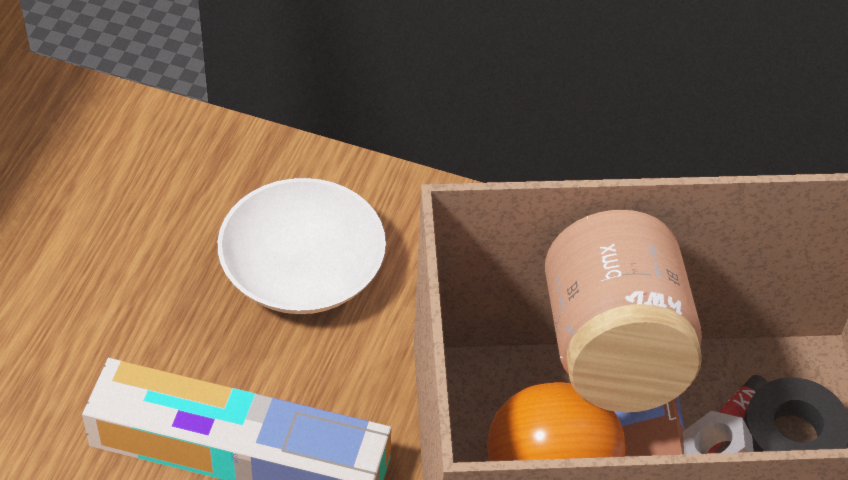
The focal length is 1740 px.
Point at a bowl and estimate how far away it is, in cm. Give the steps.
Location: (301, 245)
Opposite edges: (218, 246), (384, 246)
Span in the image = 384 − 218 = 166 px
Real span ≈ 11.4 cm
Distance = focal length × real span / span in the image = 1740 × 11.4 / 166 = 119.5 cm
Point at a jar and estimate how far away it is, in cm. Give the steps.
Location: (623, 311)
Opposite edges: (607, 211), (642, 410)
Span in the image = √((642 − 607)² + (410 − 211)²) = 202 px
Real span ≈ 12.1 cm
Distance = focal length × real span / span in the image = 1740 × 12.1 / 202 = 104.2 cm
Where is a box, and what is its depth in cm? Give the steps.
Location: (228, 429)
Opposite edges: (89, 399), (385, 472)
Span in the image = √((385 − 89)² + (472 − 399)²) = 305 px
Real span ≈ 19.3 cm
Distance = focal length × real span / span in the image = 1740 × 19.3 / 305 = 110.1 cm
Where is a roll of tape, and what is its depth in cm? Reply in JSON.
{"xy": [801, 405], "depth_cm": 112.8}
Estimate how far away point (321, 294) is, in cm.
120.1
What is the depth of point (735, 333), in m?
1.186
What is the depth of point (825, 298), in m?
1.160
